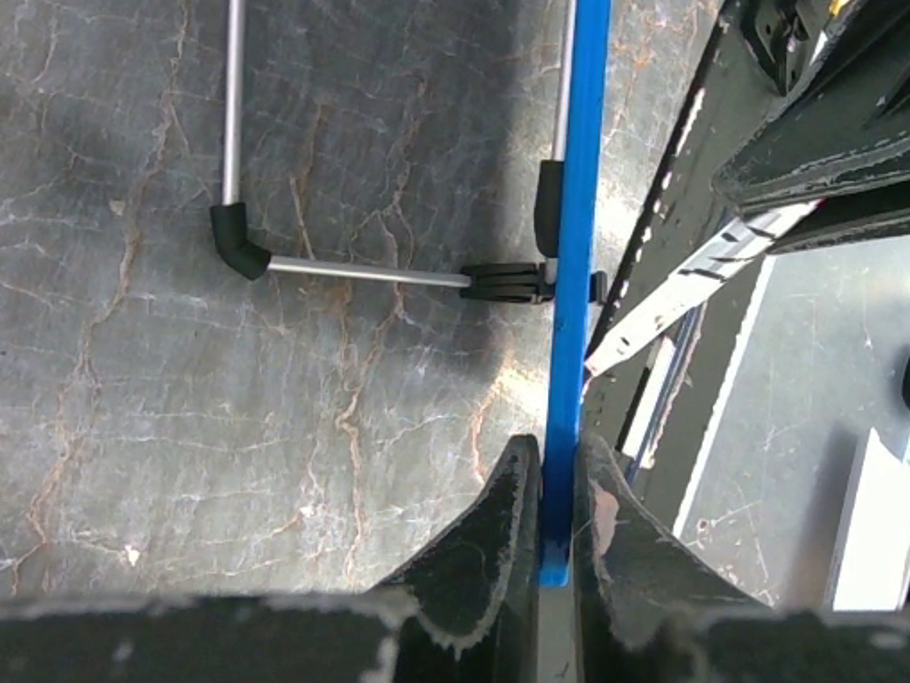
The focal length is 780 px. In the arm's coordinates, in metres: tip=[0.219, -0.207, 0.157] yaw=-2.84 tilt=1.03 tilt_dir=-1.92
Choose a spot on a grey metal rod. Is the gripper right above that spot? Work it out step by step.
Grey metal rod: at (283, 264)
Where the gripper would land: (233, 371)
Error right in the image ~ 0.018 m
Error up in the image ~ 0.035 m
Image right, in the arm's axes = (cos(yaw), sin(yaw)) = (cos(-2.84), sin(-2.84)) = (-0.955, -0.297)
Image up, in the arm's axes = (-sin(yaw), cos(yaw)) = (0.297, -0.955)
Move = error right * image right + error up * image up = 0.018 * (-0.955, -0.297) + 0.035 * (0.297, -0.955) = (-0.007, -0.039) m
Goal = tip + move = (0.219, -0.207) + (-0.007, -0.039) = (0.212, -0.246) m
Length of the move = sqrt((-0.007)**2 + (-0.039)**2) = 0.040 m
Lined up (within 0.02 m)? 0.040 >= 0.02, so no
